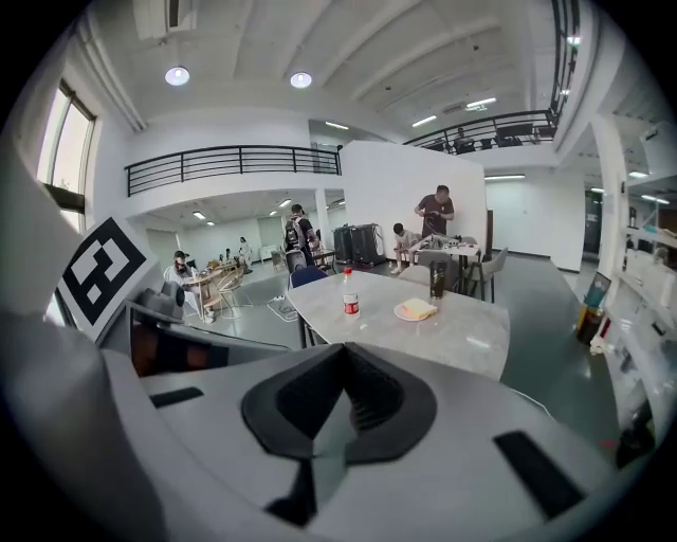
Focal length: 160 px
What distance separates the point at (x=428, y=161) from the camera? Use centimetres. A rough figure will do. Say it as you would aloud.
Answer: Two hundred sixty-four centimetres
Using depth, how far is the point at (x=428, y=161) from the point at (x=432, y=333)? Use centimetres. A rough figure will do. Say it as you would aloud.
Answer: Three hundred fifty-one centimetres
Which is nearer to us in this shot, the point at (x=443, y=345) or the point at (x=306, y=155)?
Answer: The point at (x=443, y=345)
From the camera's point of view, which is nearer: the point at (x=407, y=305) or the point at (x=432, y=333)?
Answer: The point at (x=432, y=333)
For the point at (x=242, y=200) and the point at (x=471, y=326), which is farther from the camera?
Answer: The point at (x=242, y=200)
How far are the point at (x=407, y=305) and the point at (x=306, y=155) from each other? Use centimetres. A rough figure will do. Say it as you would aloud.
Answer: Five hundred four centimetres
